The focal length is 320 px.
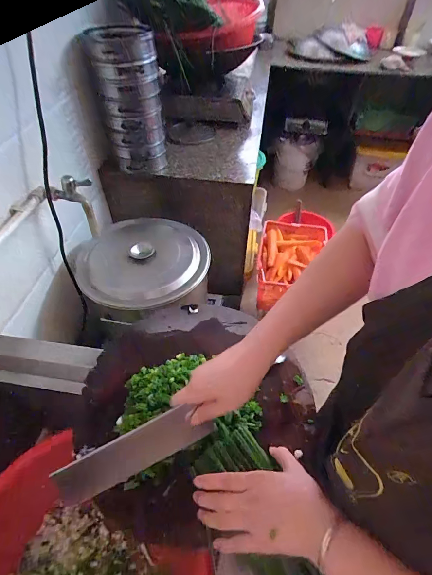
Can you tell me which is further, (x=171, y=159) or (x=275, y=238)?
(x=275, y=238)

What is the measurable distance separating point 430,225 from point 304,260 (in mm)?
1070

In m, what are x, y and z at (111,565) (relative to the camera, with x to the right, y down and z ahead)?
(-0.188, 0.500, 0.573)

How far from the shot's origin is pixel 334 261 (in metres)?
0.360

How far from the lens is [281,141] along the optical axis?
6.828ft

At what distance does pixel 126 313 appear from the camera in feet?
2.422

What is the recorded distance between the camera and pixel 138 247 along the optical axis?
84.0cm

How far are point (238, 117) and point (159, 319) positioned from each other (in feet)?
3.232

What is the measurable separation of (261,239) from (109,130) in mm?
679

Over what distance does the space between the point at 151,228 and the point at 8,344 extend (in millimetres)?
463

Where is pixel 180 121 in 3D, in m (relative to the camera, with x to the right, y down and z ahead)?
(-0.117, -0.543, 1.039)

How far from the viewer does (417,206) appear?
9.95 inches

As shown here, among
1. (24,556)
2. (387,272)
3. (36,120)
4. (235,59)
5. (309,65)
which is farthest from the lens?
(309,65)

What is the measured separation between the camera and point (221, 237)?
1.220 metres

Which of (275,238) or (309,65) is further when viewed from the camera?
(309,65)

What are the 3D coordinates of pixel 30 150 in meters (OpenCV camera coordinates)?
(-0.441, -0.326, 0.760)

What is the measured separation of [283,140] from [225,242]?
1233 mm

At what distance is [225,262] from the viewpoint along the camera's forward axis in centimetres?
132.4

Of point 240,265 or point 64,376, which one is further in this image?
point 240,265

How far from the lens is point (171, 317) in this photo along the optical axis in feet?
1.892

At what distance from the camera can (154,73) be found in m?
0.845

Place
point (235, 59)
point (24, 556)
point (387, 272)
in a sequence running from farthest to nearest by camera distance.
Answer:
point (235, 59)
point (24, 556)
point (387, 272)

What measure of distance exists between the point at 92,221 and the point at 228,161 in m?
0.492
